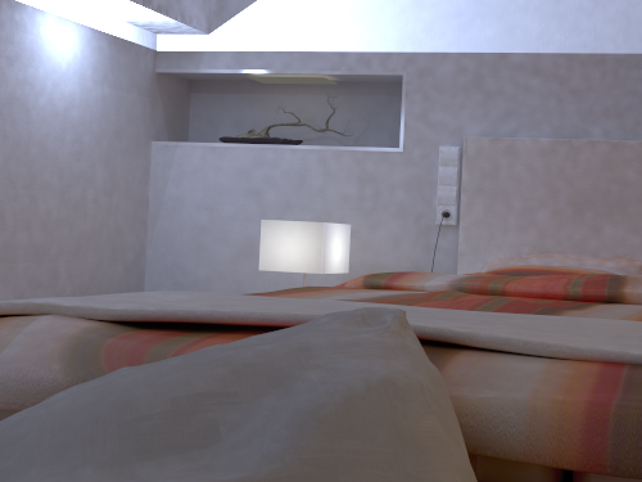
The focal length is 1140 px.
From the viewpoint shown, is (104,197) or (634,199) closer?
(634,199)

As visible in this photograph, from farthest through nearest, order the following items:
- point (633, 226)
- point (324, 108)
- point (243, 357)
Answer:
point (324, 108) > point (633, 226) > point (243, 357)

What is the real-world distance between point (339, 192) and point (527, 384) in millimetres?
3177

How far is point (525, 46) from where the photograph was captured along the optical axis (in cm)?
405

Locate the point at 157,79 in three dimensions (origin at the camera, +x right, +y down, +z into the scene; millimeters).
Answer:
(-638, -637, 4584)

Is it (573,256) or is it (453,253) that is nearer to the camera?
(573,256)

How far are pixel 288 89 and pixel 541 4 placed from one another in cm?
116

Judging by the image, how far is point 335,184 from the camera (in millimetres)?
4295

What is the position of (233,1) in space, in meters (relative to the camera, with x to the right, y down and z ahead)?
(-0.33, -0.92, 4.46)

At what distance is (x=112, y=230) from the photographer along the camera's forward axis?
14.2ft

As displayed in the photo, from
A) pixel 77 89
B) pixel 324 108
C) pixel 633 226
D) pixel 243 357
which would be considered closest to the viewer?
pixel 243 357

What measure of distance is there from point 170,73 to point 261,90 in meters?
0.37

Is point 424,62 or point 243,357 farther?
point 424,62

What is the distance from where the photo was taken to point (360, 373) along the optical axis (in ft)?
3.27

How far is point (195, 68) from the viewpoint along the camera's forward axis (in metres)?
4.51

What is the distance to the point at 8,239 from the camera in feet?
12.3

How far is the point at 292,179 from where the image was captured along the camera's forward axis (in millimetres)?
4359

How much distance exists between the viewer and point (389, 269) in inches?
166

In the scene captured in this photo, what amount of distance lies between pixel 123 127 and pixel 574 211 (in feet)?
5.61

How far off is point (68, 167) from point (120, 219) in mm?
387

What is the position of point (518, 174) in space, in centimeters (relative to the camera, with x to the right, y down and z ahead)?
(69, -23, 395)

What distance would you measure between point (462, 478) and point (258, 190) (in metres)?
3.49

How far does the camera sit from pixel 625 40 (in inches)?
154
